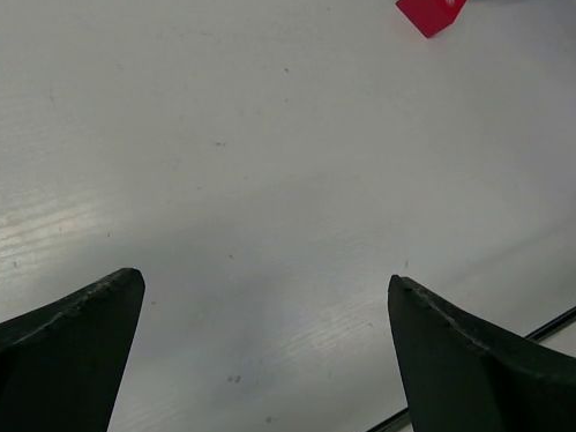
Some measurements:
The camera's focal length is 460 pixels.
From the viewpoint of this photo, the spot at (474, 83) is 415 mm away.
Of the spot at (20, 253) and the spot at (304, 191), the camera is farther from the spot at (304, 191).
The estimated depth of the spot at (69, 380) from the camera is 99 mm.
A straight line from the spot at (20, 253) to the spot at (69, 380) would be 192 mm long.
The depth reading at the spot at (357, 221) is 354 mm.
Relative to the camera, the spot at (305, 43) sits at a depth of 345 mm.
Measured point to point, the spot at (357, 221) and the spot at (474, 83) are 180 mm apart.
